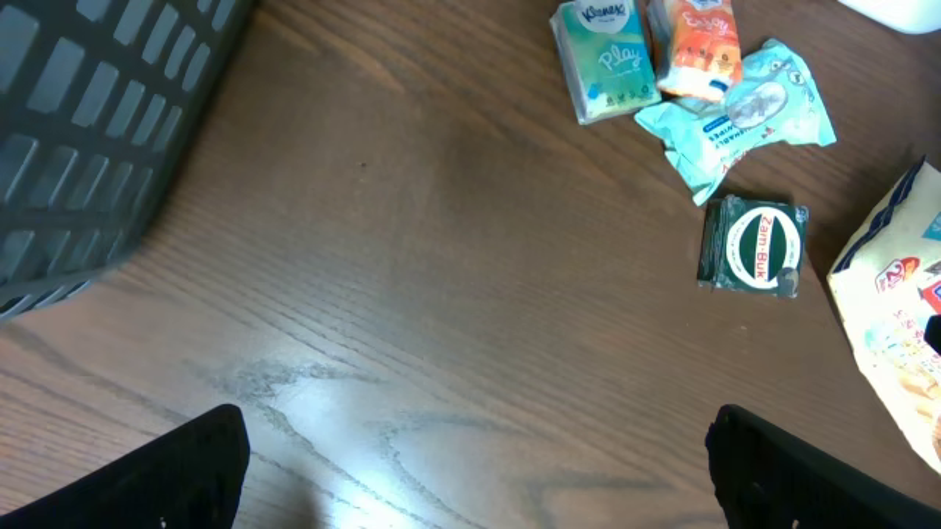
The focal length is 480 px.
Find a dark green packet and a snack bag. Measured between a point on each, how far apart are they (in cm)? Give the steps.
Dark green packet: at (753, 232), depth ≈ 32.2 cm
Snack bag: at (772, 110), depth ≈ 30.5 cm
Difference in the image plane ≈ 7.8 cm
Depth difference = 32.2 - 30.5 = 1.7 cm
Distance = √(difference in the image plane² + depth difference²) = √(7.8² + 1.7²) = 8.0 cm
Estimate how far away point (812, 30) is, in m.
0.347
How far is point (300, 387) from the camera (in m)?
0.312
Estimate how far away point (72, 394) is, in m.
0.295
